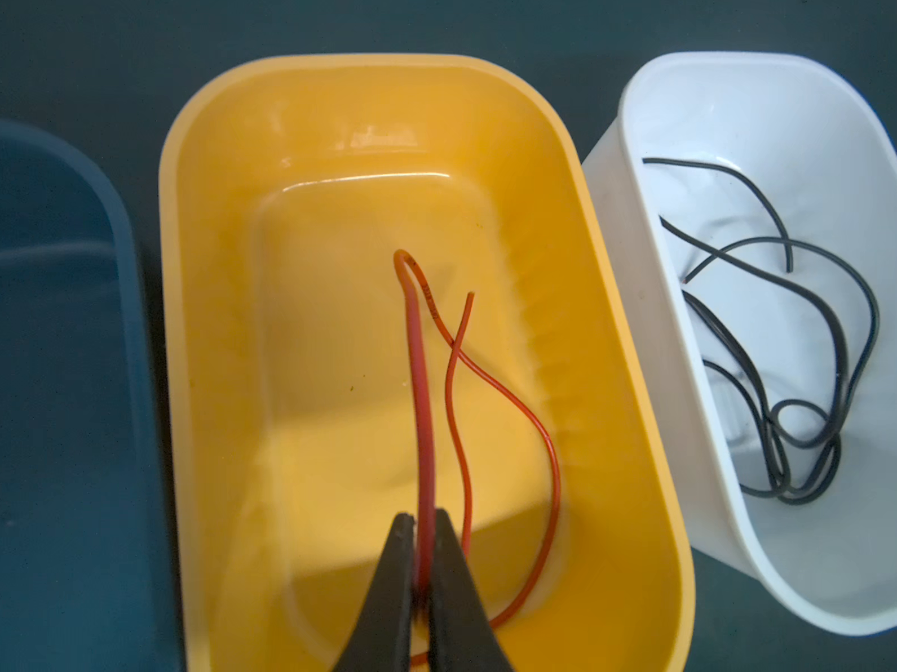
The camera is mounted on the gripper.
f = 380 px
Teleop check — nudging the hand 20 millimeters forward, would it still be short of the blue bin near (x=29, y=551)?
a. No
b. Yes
b. Yes
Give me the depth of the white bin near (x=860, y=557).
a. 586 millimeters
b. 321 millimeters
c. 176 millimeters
c. 176 millimeters
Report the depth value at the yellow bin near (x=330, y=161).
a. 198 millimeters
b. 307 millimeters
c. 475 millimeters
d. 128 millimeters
a. 198 millimeters
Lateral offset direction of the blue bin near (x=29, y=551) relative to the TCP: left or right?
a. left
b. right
a. left
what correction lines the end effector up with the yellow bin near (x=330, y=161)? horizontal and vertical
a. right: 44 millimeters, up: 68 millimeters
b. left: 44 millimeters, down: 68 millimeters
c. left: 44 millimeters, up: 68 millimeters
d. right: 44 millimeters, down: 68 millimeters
c. left: 44 millimeters, up: 68 millimeters
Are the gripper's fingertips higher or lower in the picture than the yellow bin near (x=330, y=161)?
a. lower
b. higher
a. lower
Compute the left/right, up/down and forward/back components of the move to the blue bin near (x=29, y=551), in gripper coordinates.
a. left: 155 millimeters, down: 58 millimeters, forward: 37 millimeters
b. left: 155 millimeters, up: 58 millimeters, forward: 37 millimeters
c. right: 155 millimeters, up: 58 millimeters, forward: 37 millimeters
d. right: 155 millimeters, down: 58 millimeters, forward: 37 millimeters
a. left: 155 millimeters, down: 58 millimeters, forward: 37 millimeters
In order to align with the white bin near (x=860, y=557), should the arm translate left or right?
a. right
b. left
a. right
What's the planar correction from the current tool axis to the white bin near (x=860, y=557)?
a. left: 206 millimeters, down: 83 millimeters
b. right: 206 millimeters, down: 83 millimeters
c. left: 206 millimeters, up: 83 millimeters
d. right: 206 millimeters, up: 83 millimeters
b. right: 206 millimeters, down: 83 millimeters
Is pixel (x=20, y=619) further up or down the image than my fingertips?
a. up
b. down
b. down
